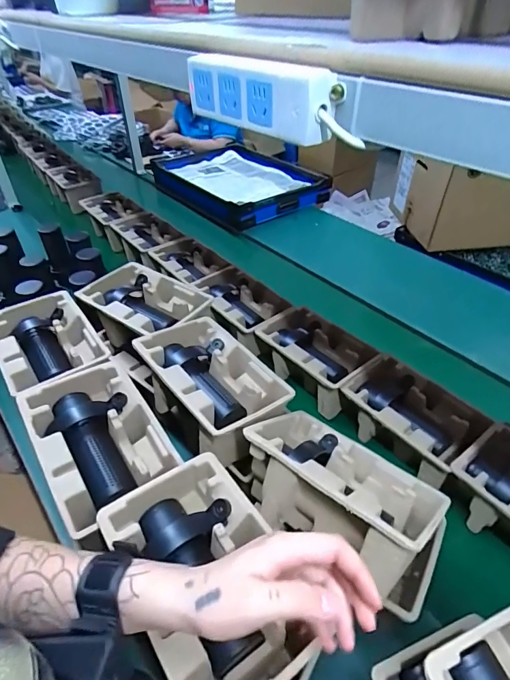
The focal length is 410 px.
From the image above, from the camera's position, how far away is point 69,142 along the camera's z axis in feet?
7.82

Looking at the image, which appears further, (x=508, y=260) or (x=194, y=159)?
(x=194, y=159)

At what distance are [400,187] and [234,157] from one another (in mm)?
740

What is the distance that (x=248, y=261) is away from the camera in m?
1.44

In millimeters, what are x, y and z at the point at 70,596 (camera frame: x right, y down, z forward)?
(-137, 191, 305)

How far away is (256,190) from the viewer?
64.21 inches

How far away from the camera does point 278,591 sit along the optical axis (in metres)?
0.26

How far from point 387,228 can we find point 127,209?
4.769ft

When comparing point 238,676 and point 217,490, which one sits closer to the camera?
point 238,676

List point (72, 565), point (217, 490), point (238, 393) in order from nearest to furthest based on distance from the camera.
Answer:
point (72, 565) → point (217, 490) → point (238, 393)

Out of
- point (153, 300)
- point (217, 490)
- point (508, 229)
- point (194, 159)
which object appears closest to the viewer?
point (217, 490)

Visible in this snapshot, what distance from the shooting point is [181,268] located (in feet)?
3.37

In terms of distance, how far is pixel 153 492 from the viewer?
46.5 cm

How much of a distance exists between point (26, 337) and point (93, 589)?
1.600 feet

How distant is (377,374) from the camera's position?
0.78 meters

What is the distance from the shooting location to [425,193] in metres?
1.46

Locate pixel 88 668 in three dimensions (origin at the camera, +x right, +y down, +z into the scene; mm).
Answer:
(-107, 212, 264)

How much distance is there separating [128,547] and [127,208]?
1.20 m

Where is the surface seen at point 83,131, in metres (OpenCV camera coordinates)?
(-1.036, -1.259, 2.473)

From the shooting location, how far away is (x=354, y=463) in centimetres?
52.4

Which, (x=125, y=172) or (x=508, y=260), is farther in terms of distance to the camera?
(x=125, y=172)

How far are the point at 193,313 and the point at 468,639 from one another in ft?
1.81

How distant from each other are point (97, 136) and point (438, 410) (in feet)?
8.03
